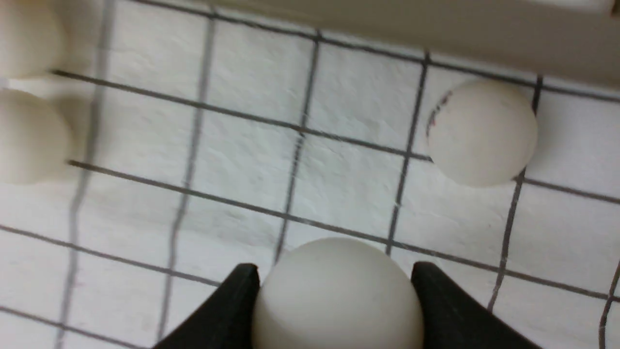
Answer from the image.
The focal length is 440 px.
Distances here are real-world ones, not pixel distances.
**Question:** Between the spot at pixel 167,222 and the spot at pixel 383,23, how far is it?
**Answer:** 5.7 inches

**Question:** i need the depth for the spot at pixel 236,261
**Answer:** 8.0 inches

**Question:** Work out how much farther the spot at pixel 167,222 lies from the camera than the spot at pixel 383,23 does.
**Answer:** 4.1 inches

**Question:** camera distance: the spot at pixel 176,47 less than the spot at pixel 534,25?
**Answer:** No

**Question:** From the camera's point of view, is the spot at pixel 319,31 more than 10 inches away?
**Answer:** No

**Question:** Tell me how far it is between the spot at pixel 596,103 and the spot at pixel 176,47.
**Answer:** 7.3 inches

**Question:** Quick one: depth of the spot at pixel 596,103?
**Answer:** 7.3 inches

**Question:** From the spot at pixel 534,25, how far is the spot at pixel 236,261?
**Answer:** 6.0 inches

